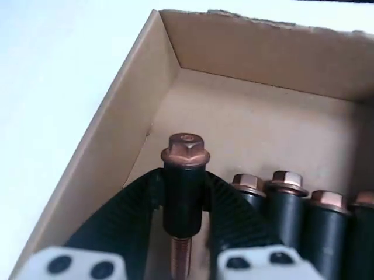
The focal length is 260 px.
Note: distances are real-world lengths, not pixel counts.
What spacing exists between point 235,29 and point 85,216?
0.13 m

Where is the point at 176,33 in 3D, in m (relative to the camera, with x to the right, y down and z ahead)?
(-0.010, -0.066, 0.165)

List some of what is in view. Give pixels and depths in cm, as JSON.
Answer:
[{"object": "cardboard box", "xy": [110, 145], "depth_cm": 14.7}]

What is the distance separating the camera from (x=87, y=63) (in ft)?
0.74

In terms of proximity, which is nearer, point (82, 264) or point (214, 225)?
point (82, 264)

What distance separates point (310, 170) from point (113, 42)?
0.19m

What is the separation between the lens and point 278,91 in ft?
0.58

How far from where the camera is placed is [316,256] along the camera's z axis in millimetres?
120

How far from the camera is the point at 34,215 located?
175 millimetres

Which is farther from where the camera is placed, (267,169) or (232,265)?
(267,169)

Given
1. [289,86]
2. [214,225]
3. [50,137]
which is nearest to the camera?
[214,225]

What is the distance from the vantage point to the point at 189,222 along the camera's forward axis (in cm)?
12.9

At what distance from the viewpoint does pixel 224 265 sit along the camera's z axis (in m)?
0.07

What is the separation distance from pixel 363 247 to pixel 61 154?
0.19 meters

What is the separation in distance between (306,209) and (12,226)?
0.600ft

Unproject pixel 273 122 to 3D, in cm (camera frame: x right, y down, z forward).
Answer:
(5.3, -1.2, 17.0)

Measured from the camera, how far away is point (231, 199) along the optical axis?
11.2 centimetres

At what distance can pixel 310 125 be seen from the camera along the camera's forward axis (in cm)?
16.4
